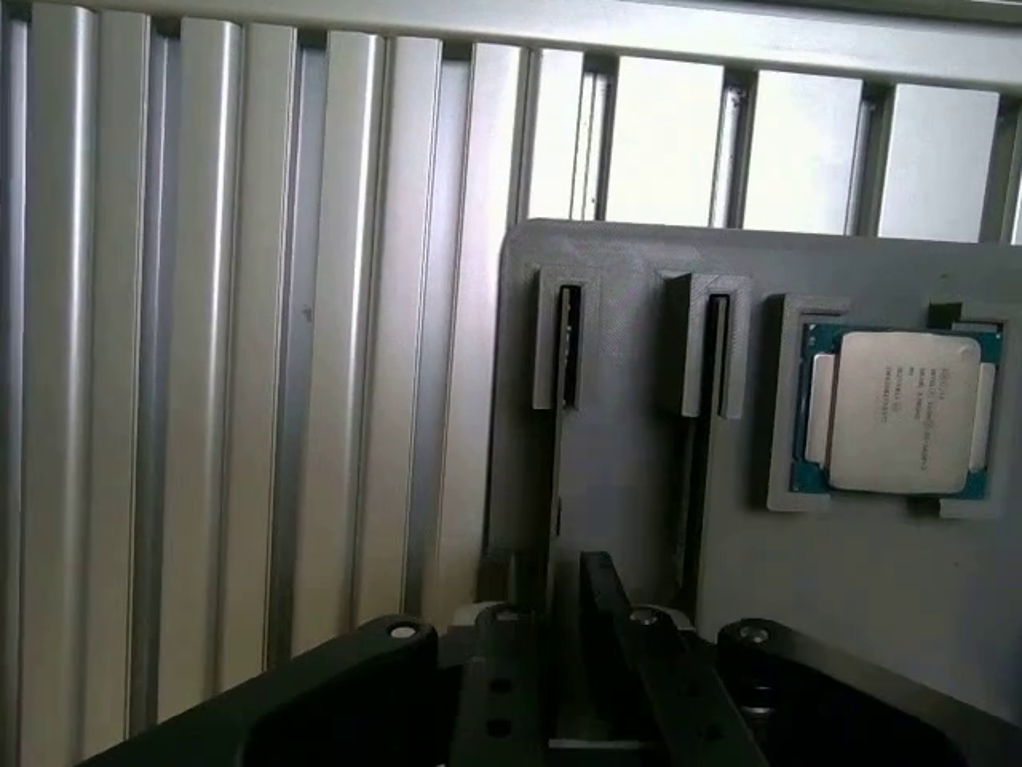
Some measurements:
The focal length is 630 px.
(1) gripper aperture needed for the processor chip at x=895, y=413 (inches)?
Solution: around 1.5 inches
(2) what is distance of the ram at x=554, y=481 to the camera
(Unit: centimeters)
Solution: around 15.8 centimeters
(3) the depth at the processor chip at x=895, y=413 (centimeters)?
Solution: around 16.3 centimeters
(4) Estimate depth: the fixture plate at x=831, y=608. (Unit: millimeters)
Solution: around 181 millimeters
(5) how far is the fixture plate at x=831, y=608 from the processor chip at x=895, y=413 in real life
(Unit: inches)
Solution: around 2.4 inches
